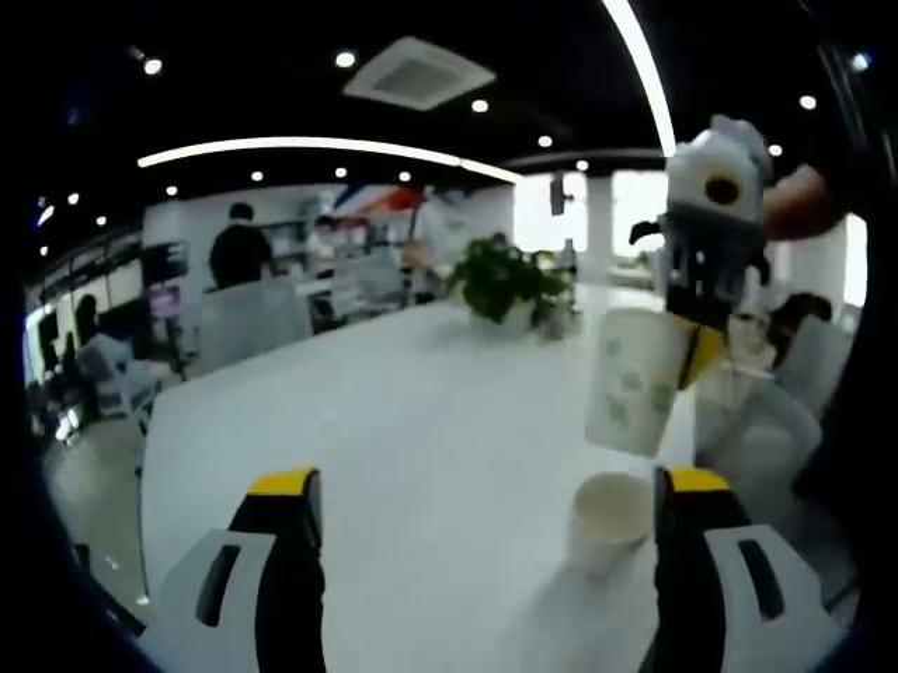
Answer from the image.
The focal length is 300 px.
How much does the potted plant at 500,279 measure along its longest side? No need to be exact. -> ~14 inches
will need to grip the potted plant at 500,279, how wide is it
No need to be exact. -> ~10 inches
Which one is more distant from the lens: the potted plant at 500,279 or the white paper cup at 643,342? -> the potted plant
